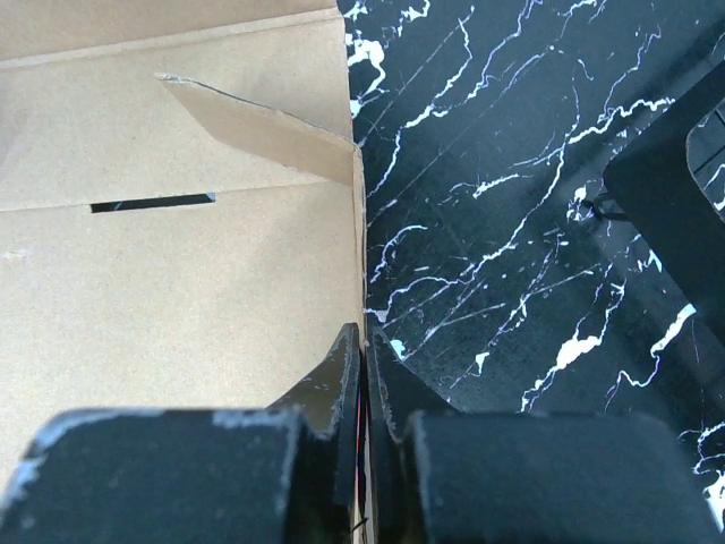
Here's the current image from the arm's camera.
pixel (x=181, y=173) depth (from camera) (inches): 7.3
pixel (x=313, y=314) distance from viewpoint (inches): 7.2
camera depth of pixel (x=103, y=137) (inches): 7.4
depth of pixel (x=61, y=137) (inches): 7.5
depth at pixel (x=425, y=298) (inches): 9.0
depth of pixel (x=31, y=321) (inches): 7.6
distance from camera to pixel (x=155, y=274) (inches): 7.4
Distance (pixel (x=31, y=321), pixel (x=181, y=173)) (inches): 3.7
